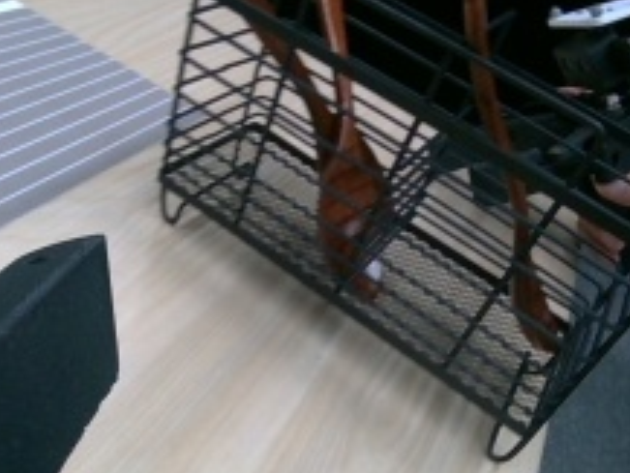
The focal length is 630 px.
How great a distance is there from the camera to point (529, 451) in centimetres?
28.2

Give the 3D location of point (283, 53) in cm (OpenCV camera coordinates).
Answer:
(-1.3, -7.4, 25.4)

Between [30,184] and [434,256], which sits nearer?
[434,256]

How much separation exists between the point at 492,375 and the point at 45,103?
28.3cm

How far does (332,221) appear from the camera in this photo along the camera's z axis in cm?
28.4

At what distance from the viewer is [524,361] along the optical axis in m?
0.308

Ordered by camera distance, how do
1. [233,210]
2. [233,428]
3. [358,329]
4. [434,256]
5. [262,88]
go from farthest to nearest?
[262,88], [233,210], [358,329], [434,256], [233,428]

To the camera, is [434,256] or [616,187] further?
[616,187]

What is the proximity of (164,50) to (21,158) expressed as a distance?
166 mm

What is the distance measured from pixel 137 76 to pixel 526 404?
305mm

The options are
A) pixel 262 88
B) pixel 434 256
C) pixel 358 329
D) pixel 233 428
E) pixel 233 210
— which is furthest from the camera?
pixel 262 88

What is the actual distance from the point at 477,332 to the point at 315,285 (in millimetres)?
103

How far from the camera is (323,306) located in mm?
310

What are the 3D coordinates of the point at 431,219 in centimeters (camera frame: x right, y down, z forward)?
(7.4, -1.1, 40.0)

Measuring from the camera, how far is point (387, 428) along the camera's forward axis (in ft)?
0.878

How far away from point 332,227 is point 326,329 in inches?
2.00

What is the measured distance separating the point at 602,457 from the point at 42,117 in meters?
1.269

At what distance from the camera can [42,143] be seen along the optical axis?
33.3cm

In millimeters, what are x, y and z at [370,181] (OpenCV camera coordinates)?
(26, -26, 291)

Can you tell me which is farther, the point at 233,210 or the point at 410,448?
the point at 233,210

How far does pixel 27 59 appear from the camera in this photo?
38.5cm

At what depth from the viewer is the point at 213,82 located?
442mm

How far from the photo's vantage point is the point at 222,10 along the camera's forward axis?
0.535 m
